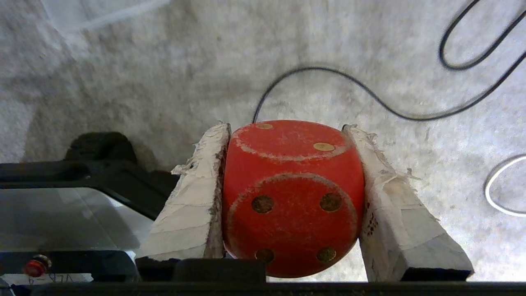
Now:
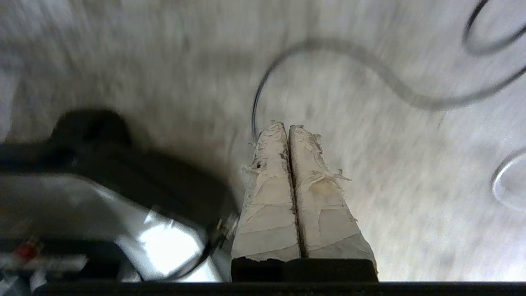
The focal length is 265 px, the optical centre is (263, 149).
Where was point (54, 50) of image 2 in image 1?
[70, 81]
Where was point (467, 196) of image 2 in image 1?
[461, 206]
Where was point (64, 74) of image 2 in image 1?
[78, 102]
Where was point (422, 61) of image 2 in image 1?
[404, 80]
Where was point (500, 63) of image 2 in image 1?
[474, 79]
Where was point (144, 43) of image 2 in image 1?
[152, 73]
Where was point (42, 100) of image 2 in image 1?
[56, 127]
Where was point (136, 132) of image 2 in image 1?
[142, 154]
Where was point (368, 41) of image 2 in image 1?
[354, 64]
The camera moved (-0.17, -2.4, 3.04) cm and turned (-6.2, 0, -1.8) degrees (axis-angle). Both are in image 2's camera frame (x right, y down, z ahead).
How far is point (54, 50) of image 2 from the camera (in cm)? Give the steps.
Match in image 1: (70, 81)
Lens distortion: small
Without the rotation = (70, 81) rotated by (6.2, 0, 1.8) degrees = (66, 43)
Shift in x = 66 - 54 = 12 px
Pixels from centre = 66 - 263 = -197 px
Depth = (focal length * move right - pixels from centre * move ahead) / shift = (265 * (-0.17) - (-197) * 3.04) / 12 = (-45.05 - (-598.88)) / 12 = 553.83 / 12 = 46.2 cm
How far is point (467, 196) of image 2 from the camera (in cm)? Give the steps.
Match in image 1: (461, 206)
Lens distortion: small
Without the rotation = (461, 206) rotated by (6.2, 0, 1.8) degrees = (456, 183)
Shift in y = 183 - 196 = -13 px
Pixels from centre = 183 - 149 = 34 px
Depth = (focal length * move down - pixels from centre * move ahead) / shift = (265 * (-2.4) - 34 * 3.04) / (-13) = (-636 - 103.36) / (-13) = -739.36 / (-13) = 56.9 cm
